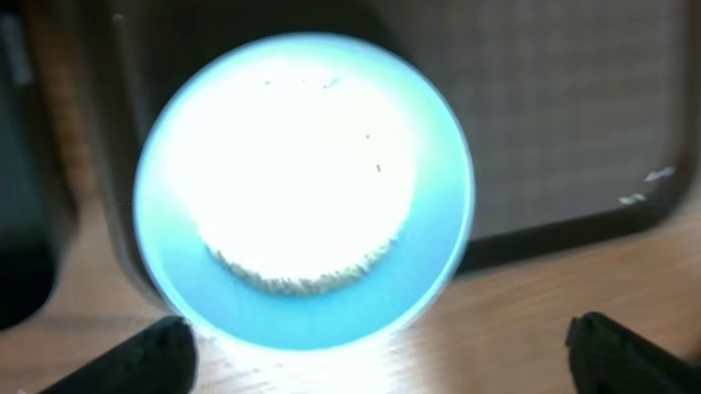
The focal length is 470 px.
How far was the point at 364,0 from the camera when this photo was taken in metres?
0.193

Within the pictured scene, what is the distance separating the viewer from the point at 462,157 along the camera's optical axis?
6.70 inches

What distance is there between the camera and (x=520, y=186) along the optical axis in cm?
22.9

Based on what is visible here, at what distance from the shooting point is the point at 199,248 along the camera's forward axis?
0.623ft

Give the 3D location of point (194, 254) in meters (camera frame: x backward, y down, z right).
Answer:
(-0.185, 0.022, -0.059)

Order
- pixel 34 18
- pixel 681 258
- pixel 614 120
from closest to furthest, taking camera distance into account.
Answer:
pixel 34 18 < pixel 614 120 < pixel 681 258

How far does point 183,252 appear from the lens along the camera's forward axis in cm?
17.9

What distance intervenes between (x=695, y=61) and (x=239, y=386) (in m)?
0.282

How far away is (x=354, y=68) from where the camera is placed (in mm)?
177

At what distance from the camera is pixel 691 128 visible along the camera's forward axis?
241 millimetres

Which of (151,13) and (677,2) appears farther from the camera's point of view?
(677,2)

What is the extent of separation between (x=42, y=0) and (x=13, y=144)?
0.054m

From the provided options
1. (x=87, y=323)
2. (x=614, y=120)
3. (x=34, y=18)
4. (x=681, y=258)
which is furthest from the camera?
(x=681, y=258)

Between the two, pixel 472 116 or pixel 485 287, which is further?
pixel 485 287

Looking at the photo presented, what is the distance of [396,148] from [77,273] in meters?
0.140

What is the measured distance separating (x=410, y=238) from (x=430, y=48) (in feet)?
0.274

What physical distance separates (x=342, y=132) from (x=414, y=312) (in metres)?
0.078

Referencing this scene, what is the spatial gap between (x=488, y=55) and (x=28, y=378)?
9.53 inches

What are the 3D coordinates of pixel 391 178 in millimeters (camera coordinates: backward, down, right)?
(-204, -8, 18)

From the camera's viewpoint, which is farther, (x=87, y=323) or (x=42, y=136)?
(x=87, y=323)

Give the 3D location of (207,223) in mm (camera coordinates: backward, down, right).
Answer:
(-195, 11, -57)

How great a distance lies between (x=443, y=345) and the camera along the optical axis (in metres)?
0.245

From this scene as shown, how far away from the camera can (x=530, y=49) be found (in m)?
0.212
